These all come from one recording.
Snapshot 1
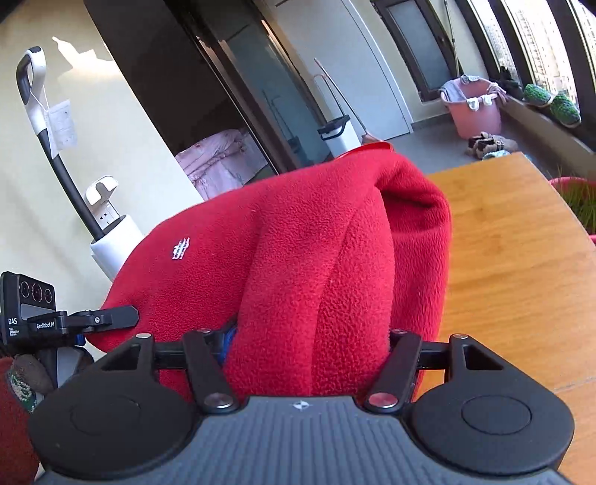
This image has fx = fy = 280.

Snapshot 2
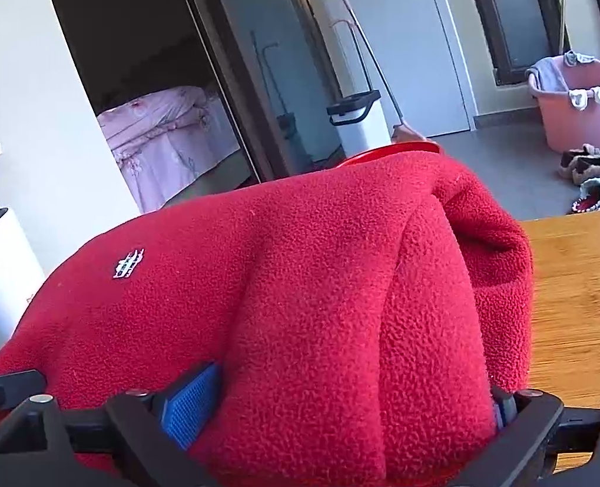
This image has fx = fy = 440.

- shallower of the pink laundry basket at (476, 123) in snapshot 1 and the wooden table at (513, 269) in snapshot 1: wooden table
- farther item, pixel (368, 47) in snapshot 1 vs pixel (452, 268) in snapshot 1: pixel (368, 47) in snapshot 1
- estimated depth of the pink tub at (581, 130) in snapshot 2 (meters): 1.4
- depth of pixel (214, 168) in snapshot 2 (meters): 2.3
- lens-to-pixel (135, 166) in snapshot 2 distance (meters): 1.8
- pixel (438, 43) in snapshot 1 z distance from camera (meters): 1.5
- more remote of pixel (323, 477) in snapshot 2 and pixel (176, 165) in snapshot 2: pixel (176, 165) in snapshot 2
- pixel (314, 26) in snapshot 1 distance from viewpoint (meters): 1.7
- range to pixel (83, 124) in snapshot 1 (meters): 0.6
